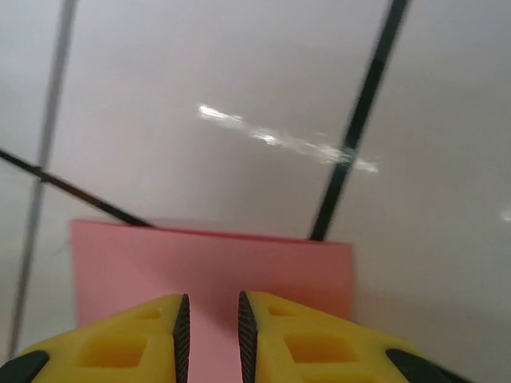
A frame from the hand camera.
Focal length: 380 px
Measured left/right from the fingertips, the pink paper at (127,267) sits 28 mm left.
